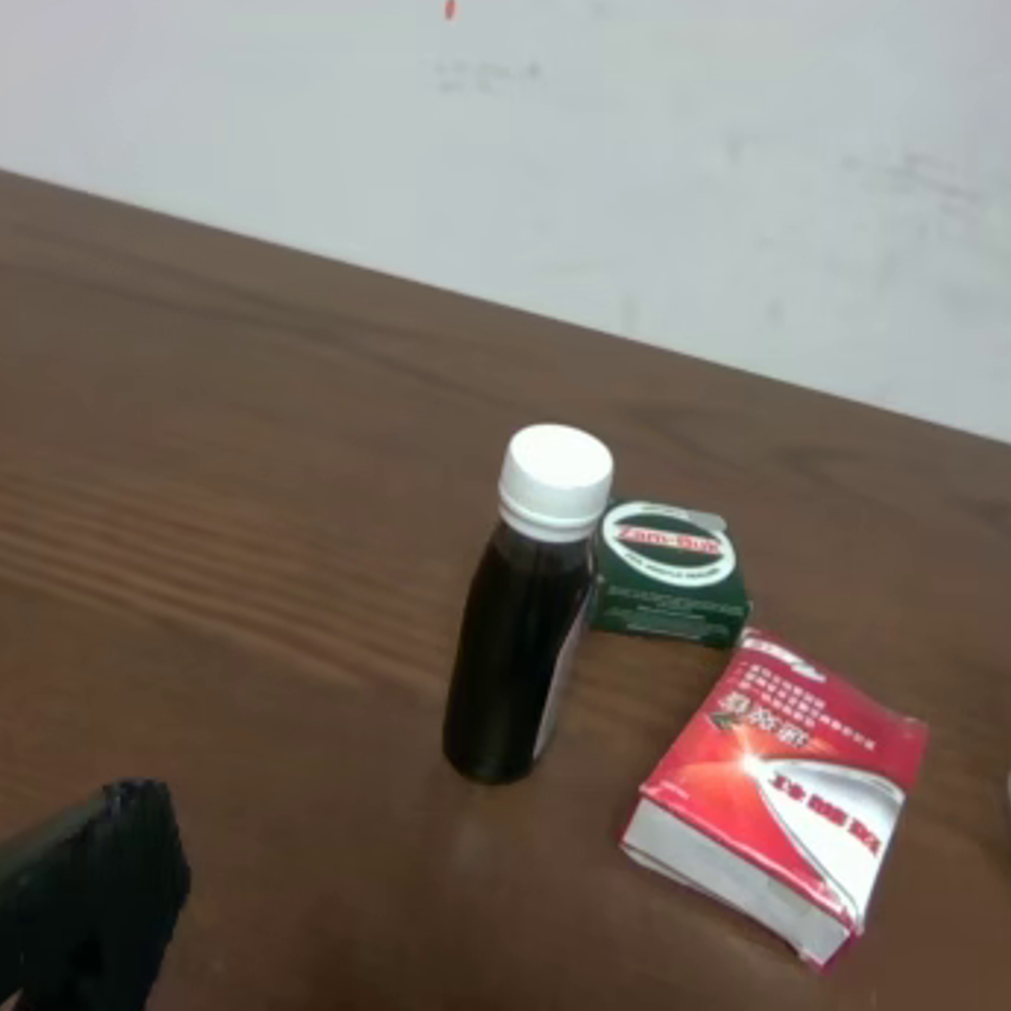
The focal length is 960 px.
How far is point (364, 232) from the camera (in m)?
0.62
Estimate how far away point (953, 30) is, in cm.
50.8
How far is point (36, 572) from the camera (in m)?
0.34
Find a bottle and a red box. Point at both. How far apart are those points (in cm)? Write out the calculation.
Bottle: pixel (528, 596), depth ≈ 26.4 cm
Red box: pixel (763, 824), depth ≈ 26.8 cm
Offset across the image ≈ 9.2 cm
Depth offset = 26.8 − 26.4 = 0.4 cm
Straight-line distance = √(offset across the image² + depth offset²) = √(9.2² + 0.4²) = 9.2 cm
